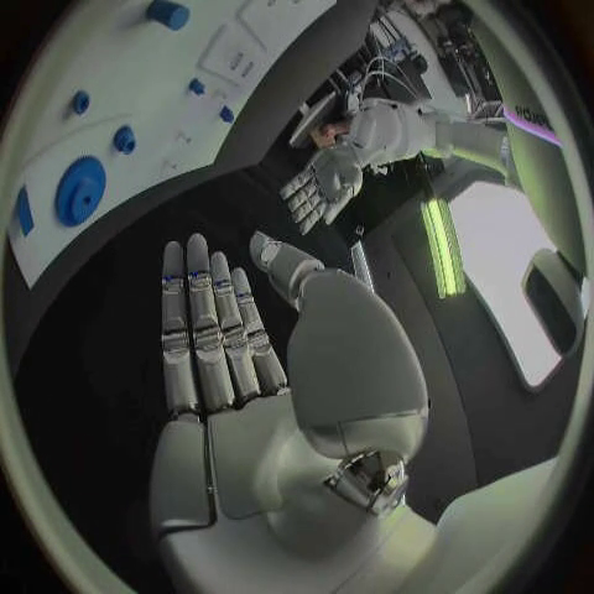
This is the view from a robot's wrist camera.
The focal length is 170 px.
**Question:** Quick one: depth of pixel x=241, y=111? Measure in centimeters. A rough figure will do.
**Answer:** 26 cm.

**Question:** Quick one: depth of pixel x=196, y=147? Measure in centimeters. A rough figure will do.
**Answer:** 23 cm.

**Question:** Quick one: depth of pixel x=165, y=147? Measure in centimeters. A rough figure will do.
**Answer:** 16 cm.

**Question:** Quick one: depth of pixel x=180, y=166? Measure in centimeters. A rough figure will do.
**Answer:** 22 cm.

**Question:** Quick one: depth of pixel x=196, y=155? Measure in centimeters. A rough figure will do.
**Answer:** 24 cm.

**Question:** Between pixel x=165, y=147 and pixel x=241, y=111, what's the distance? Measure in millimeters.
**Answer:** 189 mm.

